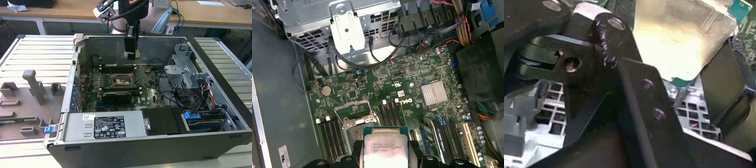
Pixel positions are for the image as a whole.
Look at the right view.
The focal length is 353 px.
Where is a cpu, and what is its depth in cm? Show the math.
Location: (685, 18)
Endpoints: (635, 0), (720, 49)
Span in the image = sqrt((720 - 635)^2 + (49 - 0)^2) = 98 px
Physical span ≈ 4.2 cm
Depth = focal length * physical span / span in the image = 353 * 4.2 / 98 = 15.1 cm
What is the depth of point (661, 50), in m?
0.15
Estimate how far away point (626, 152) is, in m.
0.07
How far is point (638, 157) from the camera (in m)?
0.07
